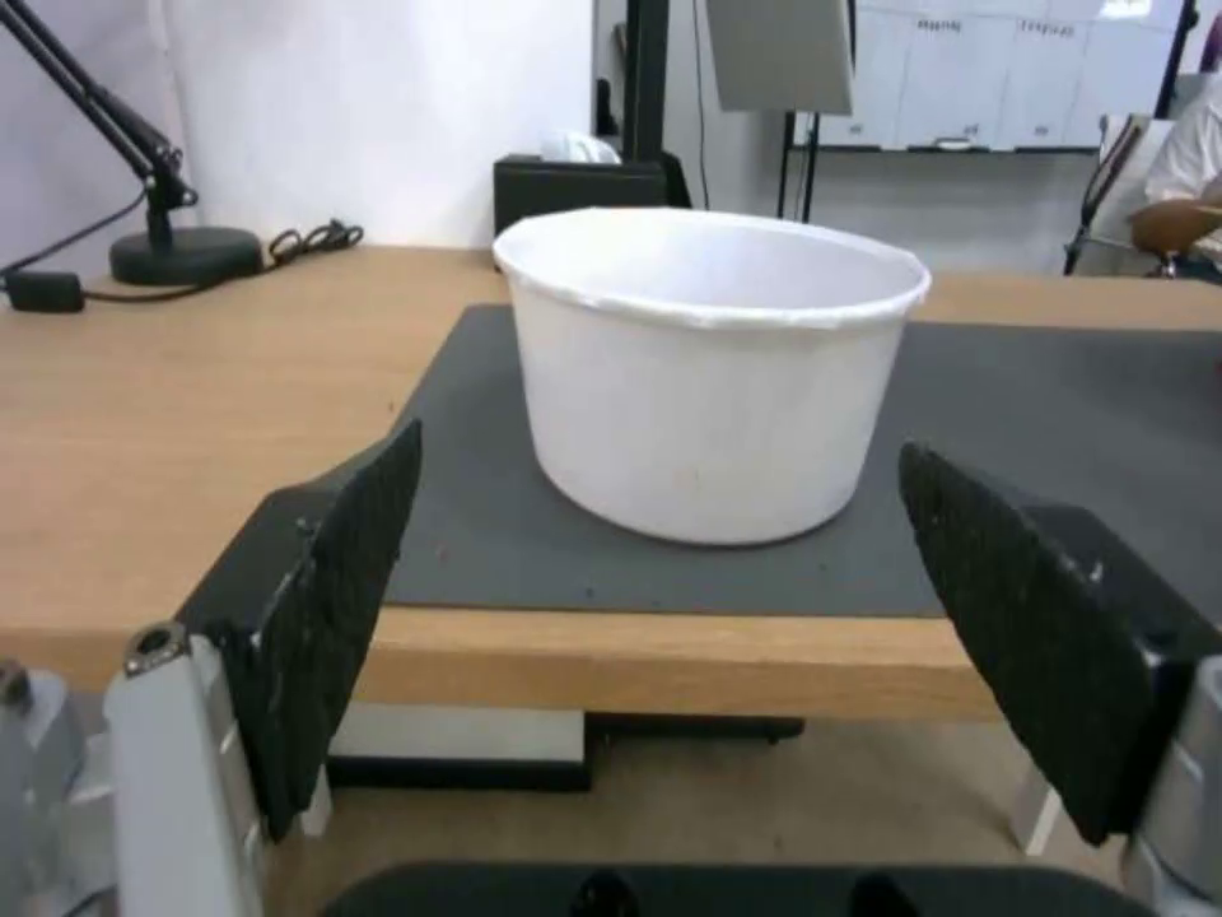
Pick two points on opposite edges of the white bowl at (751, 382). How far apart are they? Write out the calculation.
Actual span ~ 17.7 cm
Opposite edges: (520, 355), (881, 398)
Apparent span = sqrt((881 - 520)**2 + (398 - 355)**2) = 364 px
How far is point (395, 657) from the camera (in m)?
0.257
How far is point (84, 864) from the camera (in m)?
0.071
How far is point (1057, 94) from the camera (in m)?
2.665
